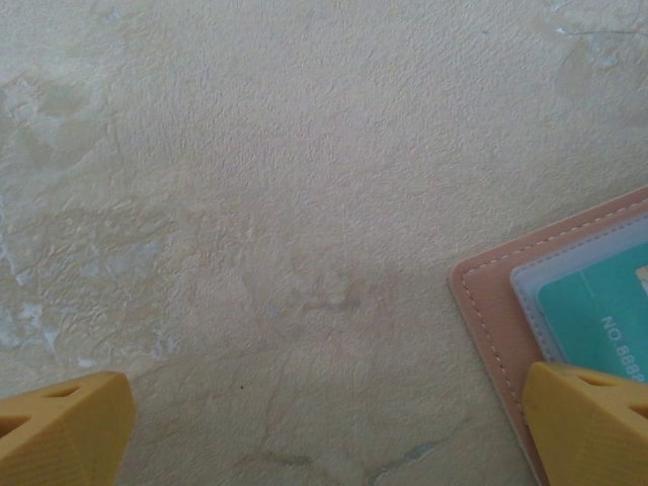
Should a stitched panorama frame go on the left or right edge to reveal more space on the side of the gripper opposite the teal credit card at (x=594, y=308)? left
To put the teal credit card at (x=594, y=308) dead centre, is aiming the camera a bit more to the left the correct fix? no
